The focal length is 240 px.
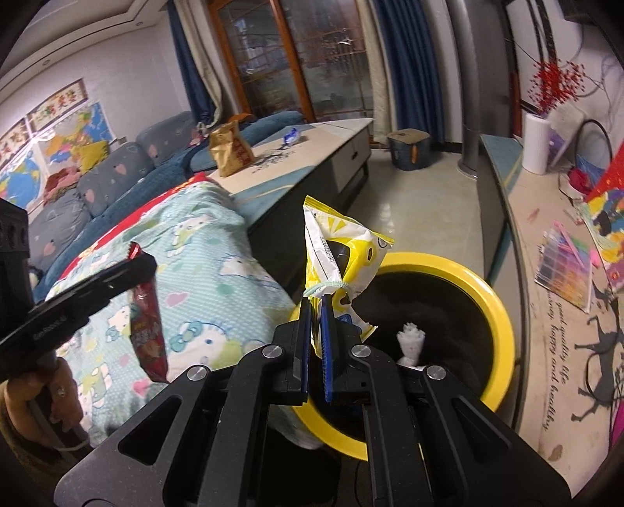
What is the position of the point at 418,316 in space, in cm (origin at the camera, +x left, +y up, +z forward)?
(-17.2, -11.1, 35.1)

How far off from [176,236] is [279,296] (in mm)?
249

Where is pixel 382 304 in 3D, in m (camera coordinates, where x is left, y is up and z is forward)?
(-0.110, -0.087, 0.357)

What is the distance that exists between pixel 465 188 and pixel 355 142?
761mm

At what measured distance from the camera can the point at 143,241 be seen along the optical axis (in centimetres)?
42.0

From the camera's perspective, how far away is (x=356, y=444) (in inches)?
6.40

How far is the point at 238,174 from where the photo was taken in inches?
42.81

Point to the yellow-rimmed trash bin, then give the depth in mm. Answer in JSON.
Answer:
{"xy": [503, 312], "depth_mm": 206}

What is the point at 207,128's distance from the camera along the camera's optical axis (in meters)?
2.305

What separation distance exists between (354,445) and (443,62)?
2.121 m

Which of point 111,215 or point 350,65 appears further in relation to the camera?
point 350,65

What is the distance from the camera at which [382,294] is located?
34.9 centimetres

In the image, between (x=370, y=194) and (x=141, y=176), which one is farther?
(x=141, y=176)

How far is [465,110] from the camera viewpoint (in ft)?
3.763

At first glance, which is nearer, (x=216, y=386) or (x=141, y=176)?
(x=216, y=386)

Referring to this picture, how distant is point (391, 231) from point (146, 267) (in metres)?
1.140

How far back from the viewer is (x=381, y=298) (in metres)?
0.353

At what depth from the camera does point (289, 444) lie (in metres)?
0.262
